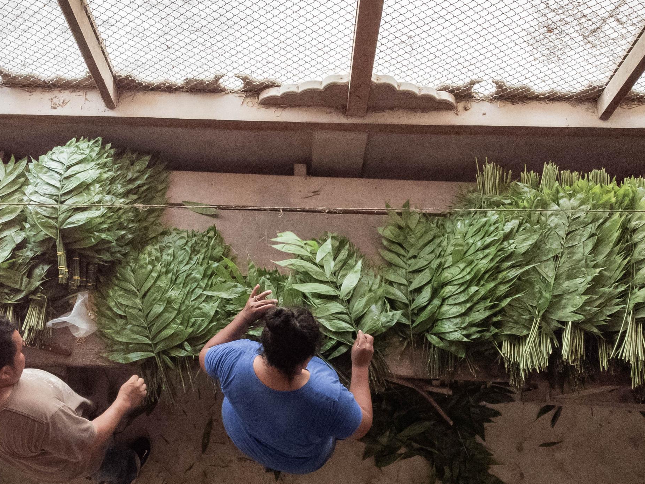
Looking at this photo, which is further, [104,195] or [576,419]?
[576,419]

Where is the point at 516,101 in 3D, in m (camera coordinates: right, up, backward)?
(0.82, 0.59, -2.48)

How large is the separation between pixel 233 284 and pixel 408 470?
1.31m

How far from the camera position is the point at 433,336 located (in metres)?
2.06

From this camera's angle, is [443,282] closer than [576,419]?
Yes

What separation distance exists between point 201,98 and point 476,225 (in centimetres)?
125

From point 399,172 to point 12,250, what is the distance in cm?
173

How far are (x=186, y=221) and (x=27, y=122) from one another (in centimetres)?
80

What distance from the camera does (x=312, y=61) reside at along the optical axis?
2351 mm

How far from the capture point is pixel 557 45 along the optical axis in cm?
227

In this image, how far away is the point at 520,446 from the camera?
2.79 m

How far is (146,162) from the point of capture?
8.19 ft

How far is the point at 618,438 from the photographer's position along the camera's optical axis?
9.26 ft

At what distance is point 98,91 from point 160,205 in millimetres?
545

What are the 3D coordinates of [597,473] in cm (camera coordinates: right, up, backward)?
(133, -112, -276)

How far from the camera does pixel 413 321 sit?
211cm

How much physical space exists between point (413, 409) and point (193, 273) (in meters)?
1.21

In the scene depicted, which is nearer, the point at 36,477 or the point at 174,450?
the point at 36,477

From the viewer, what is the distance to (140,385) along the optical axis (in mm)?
1927

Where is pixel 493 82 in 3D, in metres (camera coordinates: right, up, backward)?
(0.70, 0.65, -2.40)

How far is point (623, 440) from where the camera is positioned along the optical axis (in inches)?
111
